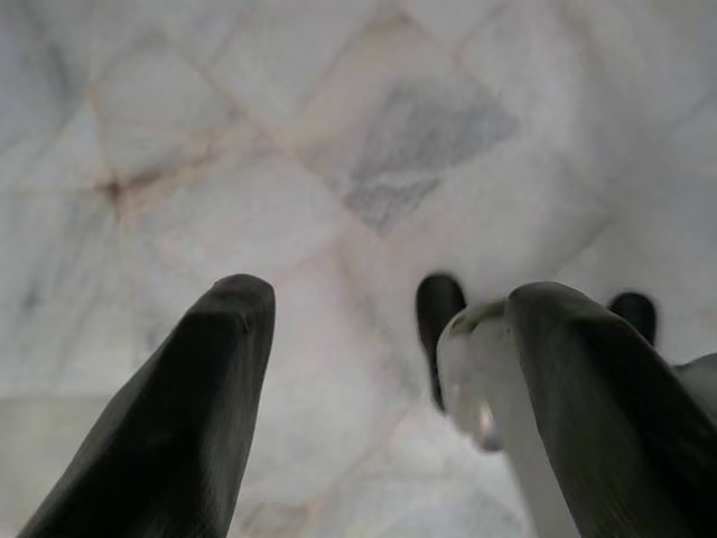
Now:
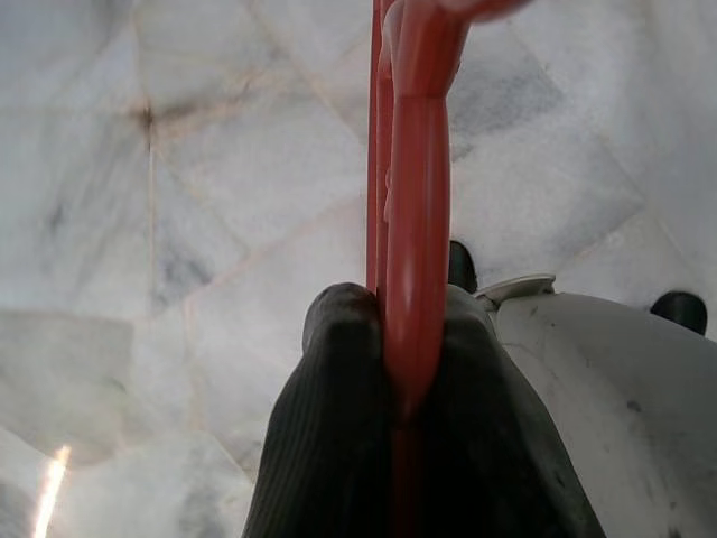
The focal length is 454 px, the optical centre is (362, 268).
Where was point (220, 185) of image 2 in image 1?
[194, 247]
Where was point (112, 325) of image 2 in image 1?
[99, 401]
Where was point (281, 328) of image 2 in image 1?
[272, 383]
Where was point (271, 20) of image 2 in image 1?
[227, 81]
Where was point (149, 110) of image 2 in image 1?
[115, 181]
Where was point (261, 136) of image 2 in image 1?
[230, 194]
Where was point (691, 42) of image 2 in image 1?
[631, 58]
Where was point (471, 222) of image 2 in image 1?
[447, 254]
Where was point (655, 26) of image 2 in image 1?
[596, 47]
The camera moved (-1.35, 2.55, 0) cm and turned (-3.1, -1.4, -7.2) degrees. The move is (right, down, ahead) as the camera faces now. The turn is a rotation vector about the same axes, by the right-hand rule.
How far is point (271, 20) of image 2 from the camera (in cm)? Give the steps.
In image 1: (227, 81)
Lens distortion: small
With the camera's turn undone = (227, 81) rotated by (3.1, 1.4, 7.2) degrees = (262, 38)
Shift in y = 38 - 20 = 18 px
Pixels from centre = 38 - 268 = -230 px
Depth = (focal length * move down - pixels from centre * move ahead) / shift = (454 * 2.55 - (-230) * 0) / 18 = (1157.7 - 0) / 18 = 1157.7 / 18 = 64.3 cm
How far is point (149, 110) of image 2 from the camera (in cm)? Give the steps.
In image 1: (115, 181)
Lens distortion: small
With the camera's turn undone = (115, 181) rotated by (3.1, 1.4, 7.2) degrees = (140, 127)
Shift in y = 127 - 110 = 17 px
Pixels from centre = 127 - 268 = -141 px
Depth = (focal length * move down - pixels from centre * move ahead) / shift = (454 * 2.55 - (-141) * 0) / 17 = (1157.7 - 0) / 17 = 1157.7 / 17 = 68.1 cm
